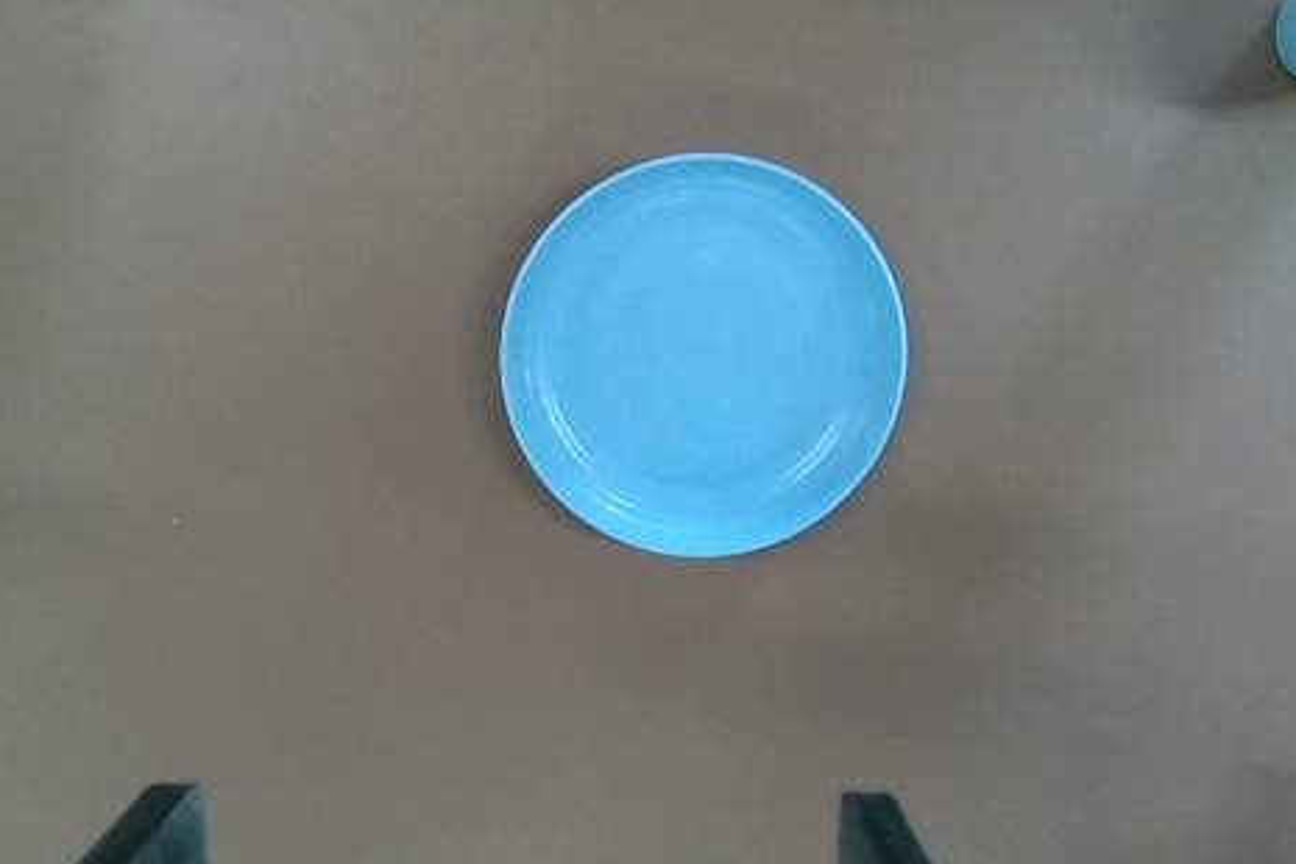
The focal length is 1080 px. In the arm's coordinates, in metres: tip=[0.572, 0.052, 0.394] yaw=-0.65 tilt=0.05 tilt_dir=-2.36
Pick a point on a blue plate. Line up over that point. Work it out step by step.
Blue plate: pixel (703, 324)
Spot straight below the gripper: (579, 416)
Offset right in the image ~ 0.063 m
Offset up in the image ~ 0.046 m
Image right, in the arm's axes = (cos(yaw), sin(yaw)) = (cos(-0.65), sin(-0.65)) = (0.796, -0.605)
Image up, in the arm's axes = (-sin(yaw), cos(yaw)) = (0.605, 0.796)
Move = offset right * image right + offset up * image up = 0.063 * (0.796, -0.605) + 0.046 * (0.605, 0.796) = (0.078, -0.001) m
Target = tip + move = (0.572, 0.052) + (0.078, -0.001) = (0.650, 0.051) m
Distance to move = sqrt(0.078**2 + (-0.001)**2) = 0.078 m
Lined up before the move (within 0.02 m)? 0.078 >= 0.02, so no
